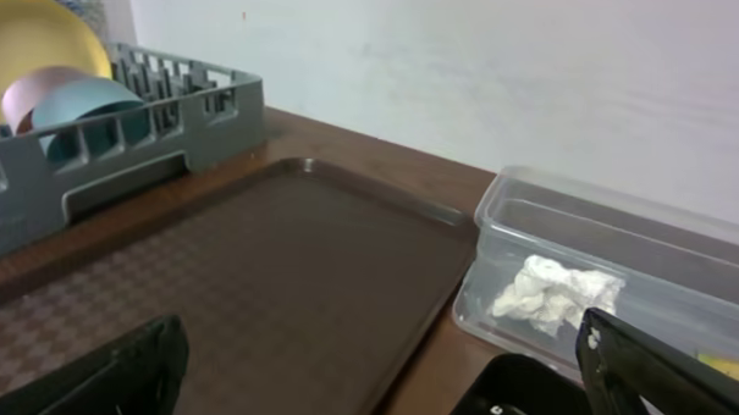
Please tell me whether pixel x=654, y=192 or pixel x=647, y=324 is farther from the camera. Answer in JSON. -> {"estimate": "pixel x=654, y=192"}
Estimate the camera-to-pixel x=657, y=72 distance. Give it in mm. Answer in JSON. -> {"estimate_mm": 455}
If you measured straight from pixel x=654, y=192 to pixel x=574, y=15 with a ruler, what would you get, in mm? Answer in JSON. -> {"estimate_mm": 248}
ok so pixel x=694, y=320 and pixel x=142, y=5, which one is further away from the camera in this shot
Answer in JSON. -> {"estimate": "pixel x=142, y=5"}
